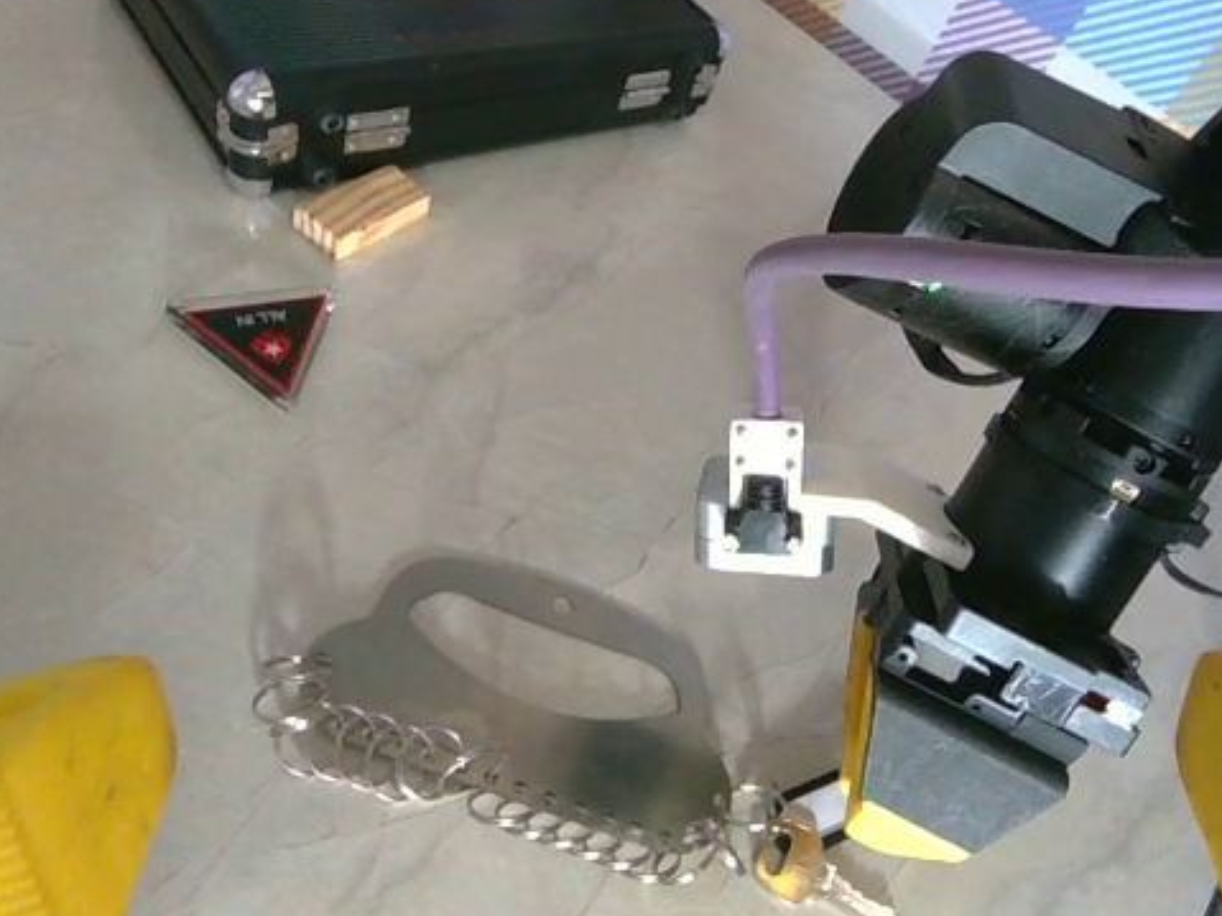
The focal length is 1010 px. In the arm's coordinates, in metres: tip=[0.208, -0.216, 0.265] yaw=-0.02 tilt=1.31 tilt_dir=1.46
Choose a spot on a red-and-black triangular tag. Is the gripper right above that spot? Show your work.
Red-and-black triangular tag: pixel (261, 335)
Going straight down, the gripper lands: below the picture
Offset right in the picture ≈ -0.101 m
Offset up in the picture ≈ 0.263 m
Picture right, in the arm's axes = (cos(yaw), sin(yaw)) = (cos(-0.02), sin(-0.02)) = (1.000, -0.020)
Picture up, in the arm's axes = (-sin(yaw), cos(yaw)) = (0.020, 1.000)
Move = offset right × picture right + offset up × picture up = -0.101 × (1.000, -0.020) + 0.263 × (0.020, 1.000) = (-0.096, 0.265) m
New position = tip + move = (0.208, -0.216) + (-0.096, 0.265) = (0.112, 0.049) m
Distance to move = √((-0.096)² + 0.265²) = 0.282 m
Lined up (within 0.02 m)? 0.282 ≥ 0.02, so no
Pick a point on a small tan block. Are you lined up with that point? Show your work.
Small tan block: pixel (363, 213)
Going straight down, the gripper lands: below the picture
Offset right in the picture ≈ -0.078 m
Offset up in the picture ≈ 0.344 m
Picture right, in the arm's axes = (cos(yaw), sin(yaw)) = (cos(-0.02), sin(-0.02)) = (1.000, -0.020)
Picture up, in the arm's axes = (-sin(yaw), cos(yaw)) = (0.020, 1.000)
Move = offset right × picture right + offset up × picture up = -0.078 × (1.000, -0.020) + 0.344 × (0.020, 1.000) = (-0.071, 0.346) m
New position = tip + move = (0.208, -0.216) + (-0.071, 0.346) = (0.137, 0.130) m
Distance to move = √((-0.071)² + 0.346²) = 0.353 m
Lined up (within 0.02 m)? 0.353 ≥ 0.02, so no
